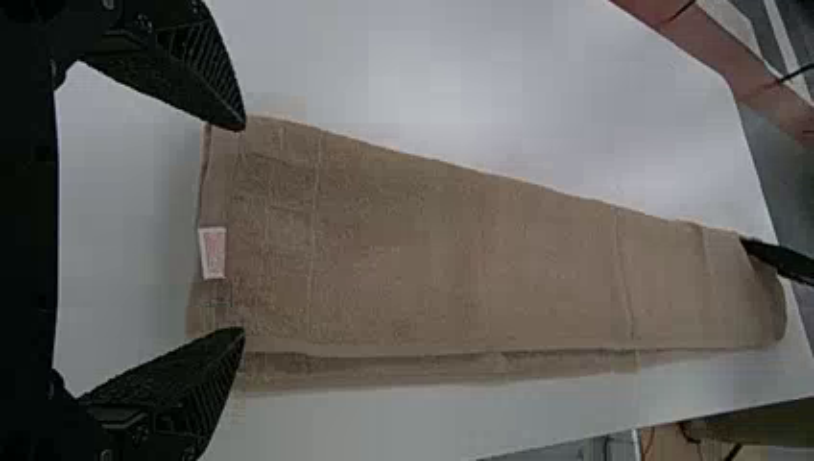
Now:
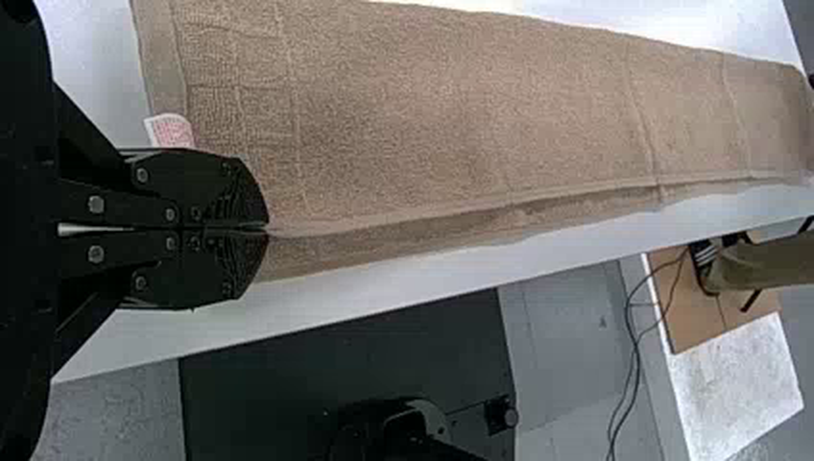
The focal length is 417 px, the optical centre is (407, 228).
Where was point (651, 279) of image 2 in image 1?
hidden
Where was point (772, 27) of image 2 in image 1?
[744, 208]
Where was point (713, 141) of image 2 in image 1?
[690, 309]
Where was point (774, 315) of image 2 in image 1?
out of view
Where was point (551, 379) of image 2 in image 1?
out of view
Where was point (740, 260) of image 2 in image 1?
hidden
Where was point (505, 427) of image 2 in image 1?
out of view
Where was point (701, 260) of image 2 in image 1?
hidden
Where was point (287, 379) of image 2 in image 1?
out of view
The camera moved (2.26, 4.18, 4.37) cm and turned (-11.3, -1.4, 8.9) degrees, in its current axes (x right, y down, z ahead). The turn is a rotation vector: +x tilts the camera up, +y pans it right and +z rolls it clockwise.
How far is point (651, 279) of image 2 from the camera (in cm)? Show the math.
Same point in image 1: hidden, so can't triangulate
Estimated depth ≈ 152.4 cm
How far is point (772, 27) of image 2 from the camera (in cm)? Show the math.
Same point in image 1: (744, 208)
Lens distortion: small
Without the rotation = (744, 208) rotated by (11.3, 1.4, -8.9) degrees = (762, 66)
Parallax in y = 66 − 27 = 39 px
Pixels from centre = 66 − 228 = -162 px
Depth = (focal length × move down − pixels from centre × move ahead) / parallax = (417 × 4.18 − (-162) × 4.37) / 39 = (1743.06 − (-707.94)) / 39 = 2451 / 39 = 62.8 cm
